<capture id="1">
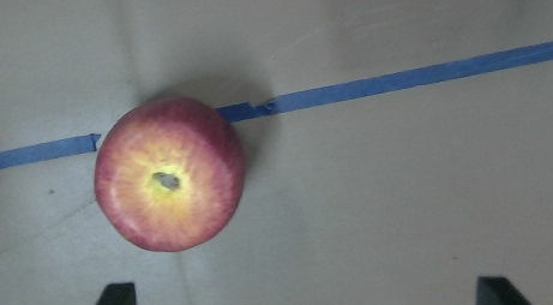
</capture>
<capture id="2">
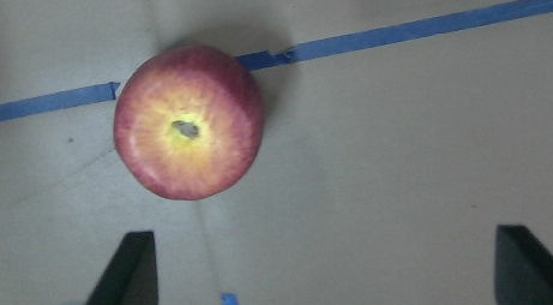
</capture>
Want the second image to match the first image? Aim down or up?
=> up
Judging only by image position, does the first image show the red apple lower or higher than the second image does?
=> lower
